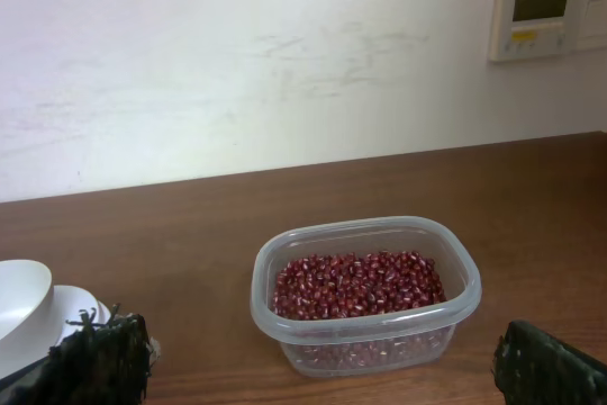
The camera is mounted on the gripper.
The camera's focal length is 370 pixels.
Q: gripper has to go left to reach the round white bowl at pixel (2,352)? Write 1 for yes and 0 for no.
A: 1
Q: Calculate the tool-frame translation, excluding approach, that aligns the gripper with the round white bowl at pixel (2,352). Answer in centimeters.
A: It's 20.2 centimeters to the left and 10.6 centimeters down in the gripper's frame.
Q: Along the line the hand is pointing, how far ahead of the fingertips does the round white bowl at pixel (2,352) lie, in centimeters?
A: That'd be 9.2 centimeters.
